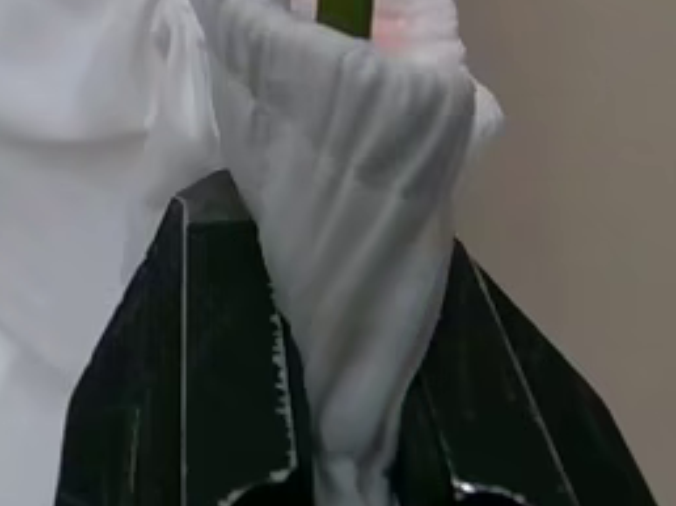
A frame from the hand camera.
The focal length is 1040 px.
Q: Tell me how far it is between the spot at pixel (328, 205) and the spot at pixel (341, 132). Give it in mm.
A: 5 mm
Q: How far away from the viewer does the spot at pixel (205, 384) sit? Give it in mm.
A: 62 mm
Q: camera to the spot at pixel (341, 376) distance pls
Give it in mm.
A: 65 mm
Q: Give the depth of the spot at pixel (213, 213) relative to the camera. Give it in mm.
A: 73 mm
Q: How far back from the lens is the spot at pixel (328, 205)? Give it in mm.
A: 64 mm
Q: Estimate the camera's range to the spot at pixel (341, 132). Give it in mm.
A: 61 mm
